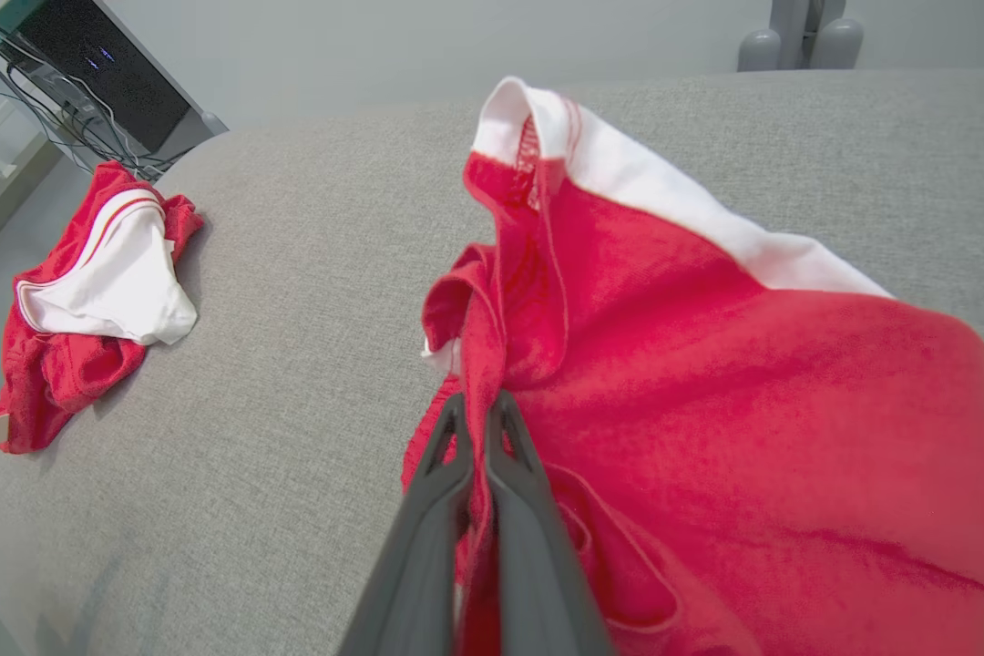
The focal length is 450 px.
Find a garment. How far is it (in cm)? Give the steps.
Position in the image: (102, 290)
Opposite edges: (8, 431), (182, 196)
Span in the image = √((182 − 8)² + (431 − 196)²) = 292 px
Physical span ≈ 22.0 cm
Distance from the camera = focal length × physical span / span in the image = 450 × 22.0 / 292 = 33.9 cm
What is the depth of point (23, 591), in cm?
28.7
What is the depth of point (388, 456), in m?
0.209
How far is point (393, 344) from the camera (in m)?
0.238
